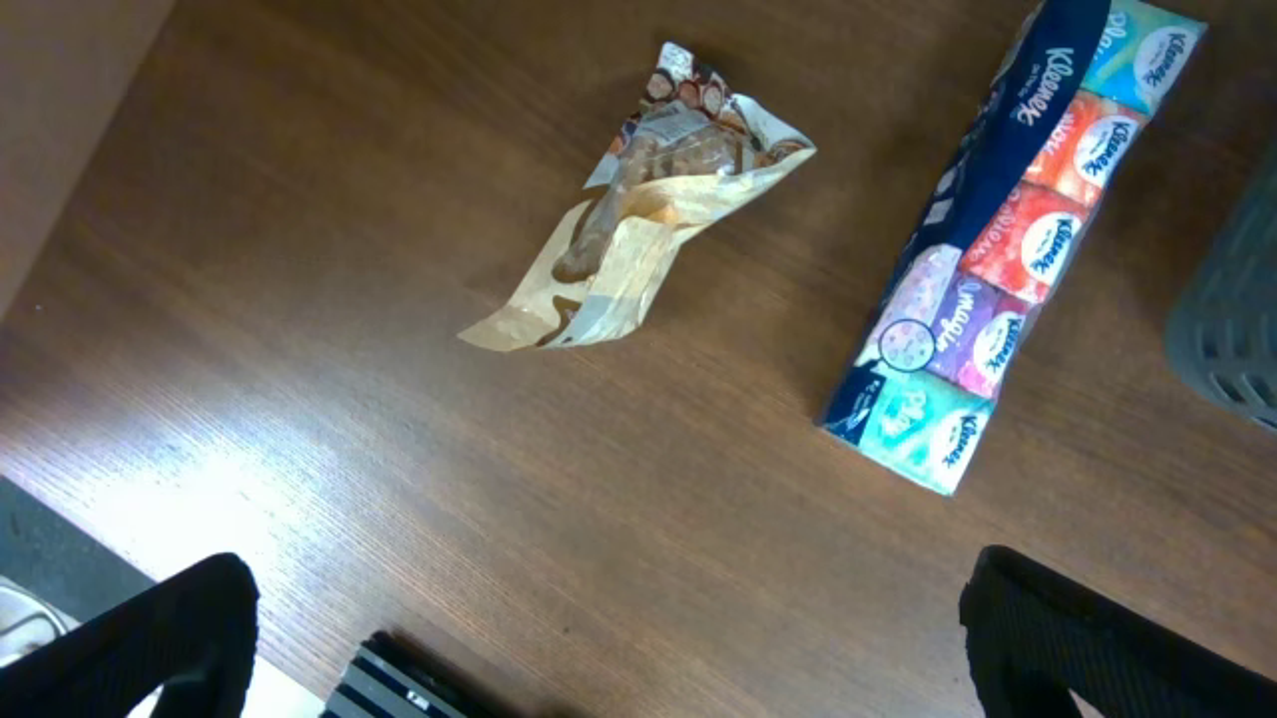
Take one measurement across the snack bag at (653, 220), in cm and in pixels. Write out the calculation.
True size ~ 16.5 cm
Endpoints: (566, 345), (741, 95)
Size in pixels = sqrt((741 - 566)**2 + (345 - 95)**2) = 305 px
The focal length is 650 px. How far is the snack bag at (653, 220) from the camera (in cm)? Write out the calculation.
Distance = focal length * true size / size in pixels = 650 * 16.5 / 305 = 35.2 cm
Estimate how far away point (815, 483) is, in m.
0.39
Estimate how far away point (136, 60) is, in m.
0.46
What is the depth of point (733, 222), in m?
0.40
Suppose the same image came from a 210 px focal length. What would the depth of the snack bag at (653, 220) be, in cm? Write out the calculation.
Distance = focal length * true size / size in pixels = 210 * 16.5 / 305 = 11.4 cm
